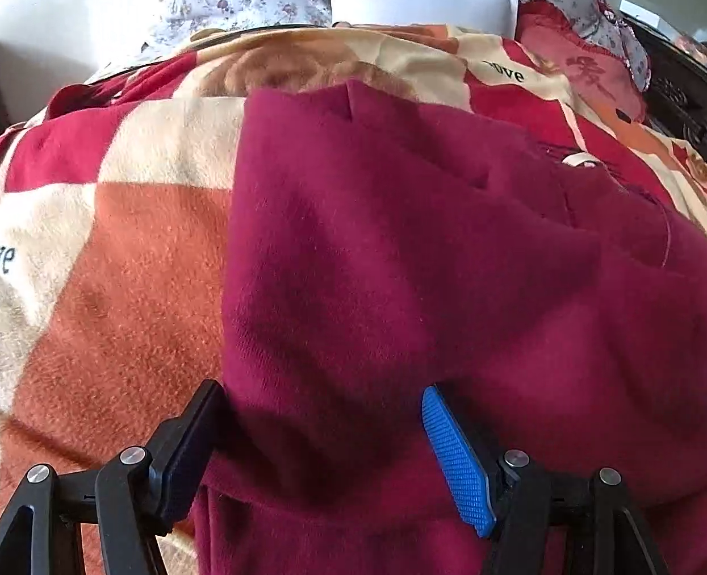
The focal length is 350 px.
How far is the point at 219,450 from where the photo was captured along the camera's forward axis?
0.096 meters

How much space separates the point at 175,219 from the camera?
14.3cm

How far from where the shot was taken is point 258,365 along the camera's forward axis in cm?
10.1

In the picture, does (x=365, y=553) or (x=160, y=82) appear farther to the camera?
(x=160, y=82)

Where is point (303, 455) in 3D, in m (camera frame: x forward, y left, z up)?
(0.097, 0.015, -0.051)

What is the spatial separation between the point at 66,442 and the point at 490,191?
20.5cm

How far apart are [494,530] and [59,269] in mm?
203

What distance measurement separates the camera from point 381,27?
0.327 meters

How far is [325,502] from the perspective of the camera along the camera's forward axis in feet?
0.314

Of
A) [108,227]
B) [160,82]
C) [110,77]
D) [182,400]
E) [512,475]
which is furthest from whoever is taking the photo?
[110,77]

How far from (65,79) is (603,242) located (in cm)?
154.9

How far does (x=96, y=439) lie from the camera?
3.87 inches

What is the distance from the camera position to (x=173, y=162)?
14.8 cm

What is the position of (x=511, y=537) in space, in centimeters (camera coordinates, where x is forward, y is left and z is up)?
(5.1, -3.3, -4.8)

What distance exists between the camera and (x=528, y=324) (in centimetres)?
11.9

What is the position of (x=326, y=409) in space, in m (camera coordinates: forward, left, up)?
(0.102, 0.008, -0.037)

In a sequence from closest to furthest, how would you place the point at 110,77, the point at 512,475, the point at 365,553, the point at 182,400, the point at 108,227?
the point at 512,475 < the point at 365,553 < the point at 182,400 < the point at 108,227 < the point at 110,77

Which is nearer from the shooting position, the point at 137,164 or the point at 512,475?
the point at 512,475

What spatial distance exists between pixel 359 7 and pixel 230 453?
69.7 centimetres

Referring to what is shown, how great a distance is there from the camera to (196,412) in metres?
0.086

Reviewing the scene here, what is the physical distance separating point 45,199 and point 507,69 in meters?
0.472

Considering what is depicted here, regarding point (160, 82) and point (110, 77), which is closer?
point (160, 82)
